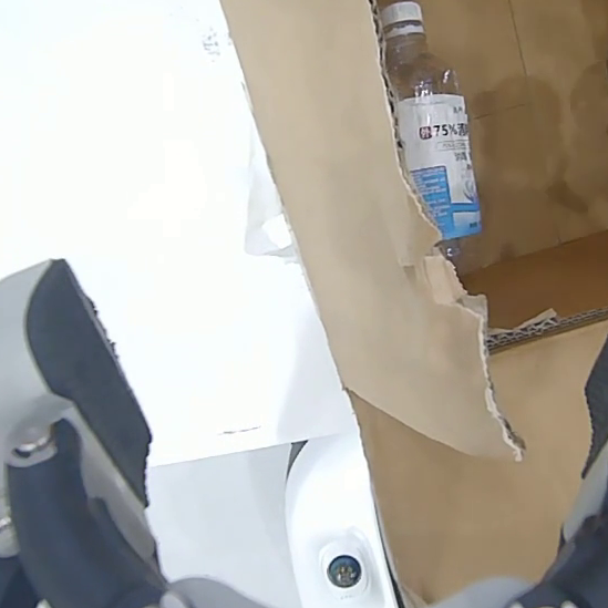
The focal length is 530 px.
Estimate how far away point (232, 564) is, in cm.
107.9
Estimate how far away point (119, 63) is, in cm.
38.0
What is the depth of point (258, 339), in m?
0.419
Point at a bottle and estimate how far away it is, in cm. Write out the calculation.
Location: (435, 152)
Opposite edges: (409, 0), (454, 242)
Apparent size = √((454 − 409)² + (242 − 0)²) = 246 px
True size ≈ 15.9 cm
Depth = focal length × true size ÷ apparent size = 530 × 15.9 ÷ 246 = 34.3 cm
